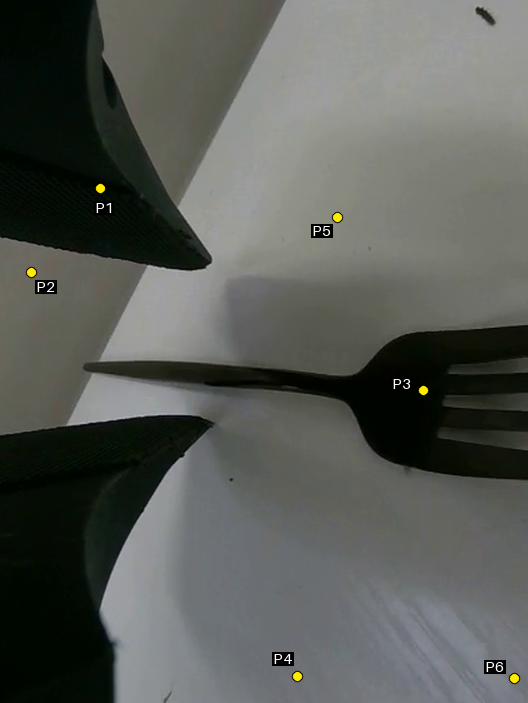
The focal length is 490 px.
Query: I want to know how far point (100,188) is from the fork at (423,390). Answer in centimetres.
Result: 7cm
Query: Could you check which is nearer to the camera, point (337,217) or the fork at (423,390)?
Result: the fork at (423,390)
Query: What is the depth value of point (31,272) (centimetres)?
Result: 25cm
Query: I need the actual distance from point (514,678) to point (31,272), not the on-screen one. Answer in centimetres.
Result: 25cm
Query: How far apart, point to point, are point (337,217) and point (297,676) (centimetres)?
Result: 11cm
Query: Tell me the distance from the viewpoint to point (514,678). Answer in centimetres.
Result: 7cm
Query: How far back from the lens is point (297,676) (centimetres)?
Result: 10cm
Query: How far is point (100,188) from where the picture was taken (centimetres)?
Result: 8cm
